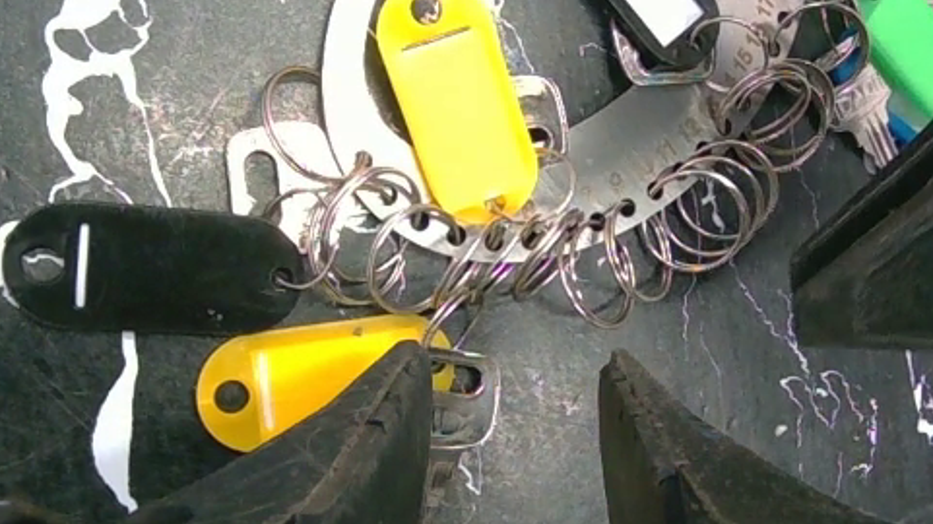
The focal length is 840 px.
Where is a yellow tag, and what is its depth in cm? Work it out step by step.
Pixel: (450, 92)
Endpoints: (400, 117), (511, 77)
Size in the image = sqrt((511 - 400)^2 + (117 - 77)^2) = 118 px
True size: about 2.3 cm
Distance from the camera = focal length * true size / size in the image = 840 * 2.3 / 118 = 16.4 cm
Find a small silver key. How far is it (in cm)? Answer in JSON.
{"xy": [466, 402], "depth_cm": 17.4}
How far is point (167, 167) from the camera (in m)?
0.150
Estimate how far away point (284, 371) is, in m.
0.154
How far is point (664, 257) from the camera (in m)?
0.192
